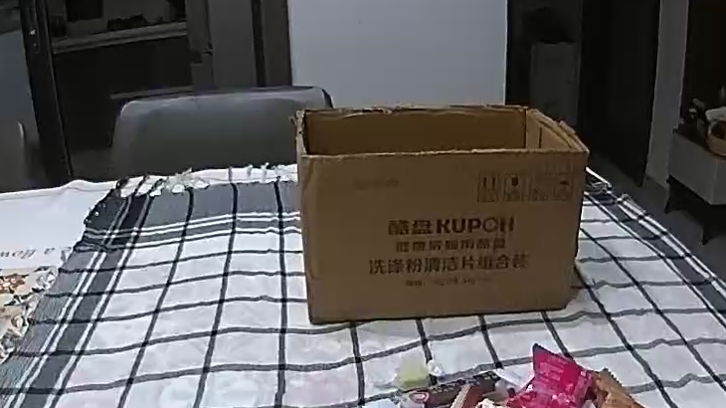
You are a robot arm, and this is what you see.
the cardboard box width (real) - 22.6cm
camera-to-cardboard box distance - 46.8cm
